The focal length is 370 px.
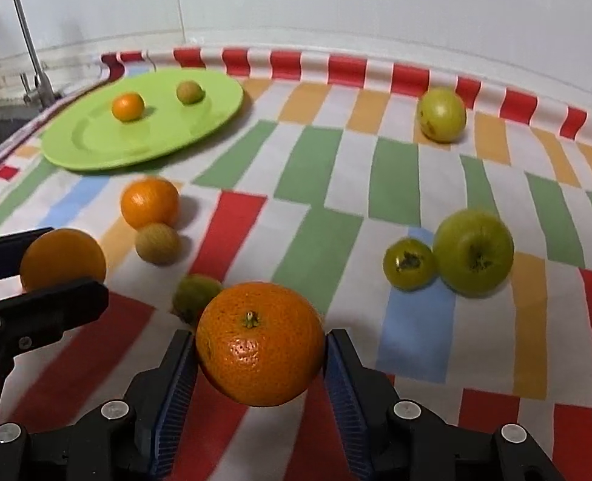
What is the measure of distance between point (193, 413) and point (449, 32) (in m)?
0.439

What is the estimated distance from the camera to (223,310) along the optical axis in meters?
0.110

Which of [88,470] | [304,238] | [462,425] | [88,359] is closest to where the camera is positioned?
[88,470]

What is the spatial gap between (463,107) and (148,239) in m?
0.292

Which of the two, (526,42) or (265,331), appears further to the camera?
(526,42)

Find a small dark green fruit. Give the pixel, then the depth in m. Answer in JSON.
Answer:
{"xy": [196, 296], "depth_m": 0.183}

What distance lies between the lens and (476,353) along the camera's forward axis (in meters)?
0.181

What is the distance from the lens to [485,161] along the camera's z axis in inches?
12.34

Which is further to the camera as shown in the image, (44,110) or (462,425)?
(44,110)

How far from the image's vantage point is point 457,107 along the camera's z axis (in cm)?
30.6

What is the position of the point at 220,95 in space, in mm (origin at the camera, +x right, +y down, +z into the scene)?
(-79, -156, 374)

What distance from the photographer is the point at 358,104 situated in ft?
1.265

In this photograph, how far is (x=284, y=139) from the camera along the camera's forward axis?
0.330 meters

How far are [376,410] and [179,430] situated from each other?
4.9cm

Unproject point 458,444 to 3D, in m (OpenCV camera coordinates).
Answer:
(0.037, 0.045, 0.068)

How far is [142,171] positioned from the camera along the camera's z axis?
297mm

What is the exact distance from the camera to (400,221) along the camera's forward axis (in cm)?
25.4

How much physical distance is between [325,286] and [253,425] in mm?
90
